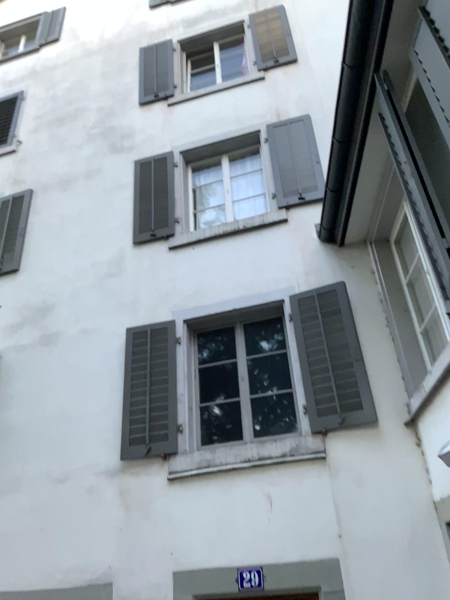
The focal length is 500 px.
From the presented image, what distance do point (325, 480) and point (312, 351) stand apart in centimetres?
111

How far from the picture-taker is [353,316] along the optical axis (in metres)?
4.62

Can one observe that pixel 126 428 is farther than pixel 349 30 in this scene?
Yes

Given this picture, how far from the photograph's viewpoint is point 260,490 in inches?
165

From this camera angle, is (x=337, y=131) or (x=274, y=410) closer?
(x=337, y=131)

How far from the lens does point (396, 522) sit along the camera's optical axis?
3.78 meters

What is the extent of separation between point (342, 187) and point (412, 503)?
265cm

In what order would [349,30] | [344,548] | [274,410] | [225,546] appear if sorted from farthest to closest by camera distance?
[274,410]
[225,546]
[344,548]
[349,30]

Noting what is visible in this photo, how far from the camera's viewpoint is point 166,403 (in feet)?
15.7

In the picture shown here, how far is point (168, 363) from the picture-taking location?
4945 millimetres

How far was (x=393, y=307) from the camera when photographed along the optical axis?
15.3 ft

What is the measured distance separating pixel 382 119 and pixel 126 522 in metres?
3.80

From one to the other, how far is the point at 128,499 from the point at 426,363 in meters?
2.83

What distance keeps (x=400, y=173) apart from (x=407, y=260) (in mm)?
1585

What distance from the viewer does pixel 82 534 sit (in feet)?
14.5

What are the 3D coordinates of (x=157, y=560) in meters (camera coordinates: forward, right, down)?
(4.15, -0.55, 2.20)

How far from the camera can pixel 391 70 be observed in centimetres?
342

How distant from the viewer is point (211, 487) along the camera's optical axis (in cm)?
432

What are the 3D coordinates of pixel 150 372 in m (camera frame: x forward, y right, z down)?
(4.98, -0.73, 0.78)

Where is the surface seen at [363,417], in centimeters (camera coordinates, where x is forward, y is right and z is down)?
(420, 116, 103)

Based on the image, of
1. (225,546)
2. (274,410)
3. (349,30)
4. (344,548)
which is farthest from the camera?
(274,410)

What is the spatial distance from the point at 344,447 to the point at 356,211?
2.14 meters

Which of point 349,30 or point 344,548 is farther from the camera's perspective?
point 344,548
